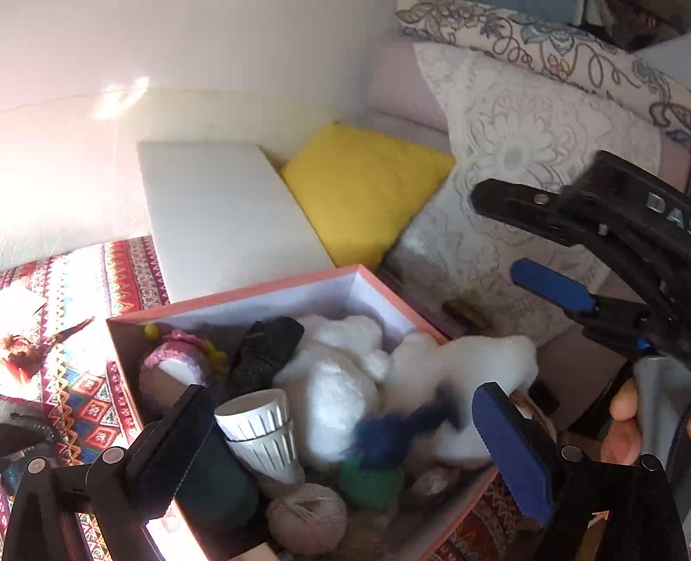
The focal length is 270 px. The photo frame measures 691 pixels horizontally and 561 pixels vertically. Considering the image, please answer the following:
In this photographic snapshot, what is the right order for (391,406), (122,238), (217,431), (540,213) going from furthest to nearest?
(122,238) > (391,406) > (217,431) > (540,213)

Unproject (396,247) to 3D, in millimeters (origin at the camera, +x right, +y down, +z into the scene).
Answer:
(137, -105, 657)

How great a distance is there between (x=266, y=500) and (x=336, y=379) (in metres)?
0.133

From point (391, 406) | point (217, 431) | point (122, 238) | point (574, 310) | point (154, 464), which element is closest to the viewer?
point (154, 464)

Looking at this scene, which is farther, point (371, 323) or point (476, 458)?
point (371, 323)

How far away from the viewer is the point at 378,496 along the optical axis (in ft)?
0.628

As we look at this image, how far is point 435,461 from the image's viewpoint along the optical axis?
0.224 m

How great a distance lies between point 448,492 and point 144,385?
310mm

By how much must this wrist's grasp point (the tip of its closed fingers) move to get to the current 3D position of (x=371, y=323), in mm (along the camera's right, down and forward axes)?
(40, 8, 221)

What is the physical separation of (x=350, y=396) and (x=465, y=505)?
0.153 m

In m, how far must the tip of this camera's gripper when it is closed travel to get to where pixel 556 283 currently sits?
0.129

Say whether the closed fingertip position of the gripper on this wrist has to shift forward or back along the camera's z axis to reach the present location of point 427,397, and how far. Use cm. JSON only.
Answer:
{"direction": "forward", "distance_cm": 10.8}

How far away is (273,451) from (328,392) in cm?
7.9

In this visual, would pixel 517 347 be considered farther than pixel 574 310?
Yes

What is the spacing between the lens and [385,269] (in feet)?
2.294

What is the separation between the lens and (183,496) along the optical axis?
0.145m

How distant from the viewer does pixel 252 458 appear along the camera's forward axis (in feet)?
0.576

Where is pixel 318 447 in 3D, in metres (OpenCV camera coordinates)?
(-0.020, 0.145, 0.223)

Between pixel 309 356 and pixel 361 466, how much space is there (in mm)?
119

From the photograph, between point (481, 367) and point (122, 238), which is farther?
point (122, 238)

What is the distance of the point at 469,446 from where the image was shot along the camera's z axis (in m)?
0.211

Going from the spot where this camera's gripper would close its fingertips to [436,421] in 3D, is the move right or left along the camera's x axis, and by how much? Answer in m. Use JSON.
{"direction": "right", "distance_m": 0.087}

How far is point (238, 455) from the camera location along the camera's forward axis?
0.177m

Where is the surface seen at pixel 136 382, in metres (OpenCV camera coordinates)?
(-0.189, 0.086, 0.193)

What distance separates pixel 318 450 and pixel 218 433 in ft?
0.306

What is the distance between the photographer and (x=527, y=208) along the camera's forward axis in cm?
7.7

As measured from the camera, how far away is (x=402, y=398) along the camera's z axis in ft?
0.836
